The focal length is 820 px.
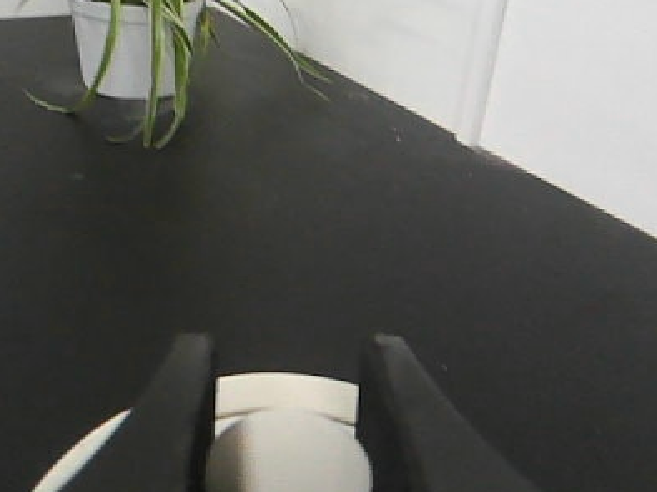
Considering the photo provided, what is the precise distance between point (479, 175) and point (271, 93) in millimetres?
334

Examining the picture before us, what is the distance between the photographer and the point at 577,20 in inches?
34.64

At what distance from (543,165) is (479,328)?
344mm

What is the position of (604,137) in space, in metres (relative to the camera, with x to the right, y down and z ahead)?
(0.292, -0.117, 0.886)

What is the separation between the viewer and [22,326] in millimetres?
615

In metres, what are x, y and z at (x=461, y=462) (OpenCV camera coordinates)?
(0.014, 0.022, 0.088)

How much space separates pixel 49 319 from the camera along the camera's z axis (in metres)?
0.627

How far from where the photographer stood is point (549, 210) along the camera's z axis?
0.891 meters

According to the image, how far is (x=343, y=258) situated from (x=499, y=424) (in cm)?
23.0

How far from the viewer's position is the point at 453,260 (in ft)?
2.554

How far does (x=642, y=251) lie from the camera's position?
827 millimetres

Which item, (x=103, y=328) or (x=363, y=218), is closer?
(x=103, y=328)

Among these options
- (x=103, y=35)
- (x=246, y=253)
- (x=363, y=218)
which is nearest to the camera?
(x=246, y=253)

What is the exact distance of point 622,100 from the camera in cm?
85.8

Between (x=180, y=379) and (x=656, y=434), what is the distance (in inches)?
22.07

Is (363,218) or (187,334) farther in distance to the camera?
(363,218)

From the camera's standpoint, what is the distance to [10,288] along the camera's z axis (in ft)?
2.156

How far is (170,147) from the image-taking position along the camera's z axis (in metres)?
0.937

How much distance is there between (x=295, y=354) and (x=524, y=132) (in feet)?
1.589

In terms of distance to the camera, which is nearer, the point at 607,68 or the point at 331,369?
the point at 331,369

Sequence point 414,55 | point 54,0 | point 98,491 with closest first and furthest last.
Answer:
1. point 98,491
2. point 414,55
3. point 54,0

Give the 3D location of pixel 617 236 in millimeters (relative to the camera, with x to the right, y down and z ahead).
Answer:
(291, -10, 851)

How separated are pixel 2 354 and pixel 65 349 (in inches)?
1.71
